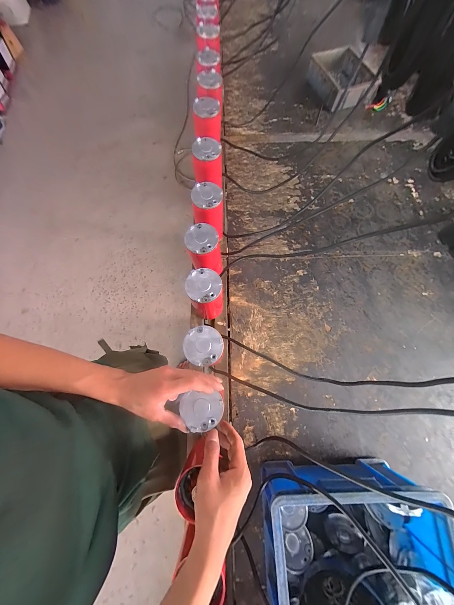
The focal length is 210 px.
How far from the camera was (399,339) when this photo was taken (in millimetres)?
572

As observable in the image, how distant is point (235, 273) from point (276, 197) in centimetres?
32.4

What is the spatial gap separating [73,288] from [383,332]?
1.81 metres

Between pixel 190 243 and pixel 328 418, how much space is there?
528mm

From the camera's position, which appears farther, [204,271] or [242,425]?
[242,425]

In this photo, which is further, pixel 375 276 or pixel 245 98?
pixel 245 98

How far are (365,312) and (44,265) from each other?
6.562 feet

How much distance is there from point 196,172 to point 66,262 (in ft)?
4.87

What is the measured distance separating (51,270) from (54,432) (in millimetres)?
1688

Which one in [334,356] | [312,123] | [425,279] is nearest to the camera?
[334,356]

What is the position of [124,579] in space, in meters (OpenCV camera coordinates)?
(-0.524, 1.415, 1.058)

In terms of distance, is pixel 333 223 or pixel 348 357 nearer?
pixel 348 357

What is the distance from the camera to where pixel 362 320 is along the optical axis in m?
0.58

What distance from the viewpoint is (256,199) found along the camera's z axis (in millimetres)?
712

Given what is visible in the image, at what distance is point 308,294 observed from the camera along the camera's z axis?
60.4cm

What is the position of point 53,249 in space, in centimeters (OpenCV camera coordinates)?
(-132.5, -40.5, 158.5)

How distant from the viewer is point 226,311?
59.1 cm

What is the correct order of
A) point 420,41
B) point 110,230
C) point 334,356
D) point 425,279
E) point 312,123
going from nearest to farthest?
point 420,41 < point 334,356 < point 425,279 < point 312,123 < point 110,230

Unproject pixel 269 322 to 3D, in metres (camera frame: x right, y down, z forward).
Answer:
(0.118, 0.055, 0.580)

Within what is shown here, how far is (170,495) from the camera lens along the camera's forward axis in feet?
3.81

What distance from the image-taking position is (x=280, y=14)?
858 millimetres

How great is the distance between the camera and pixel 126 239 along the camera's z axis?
1594 millimetres

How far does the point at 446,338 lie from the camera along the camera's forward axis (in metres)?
0.58
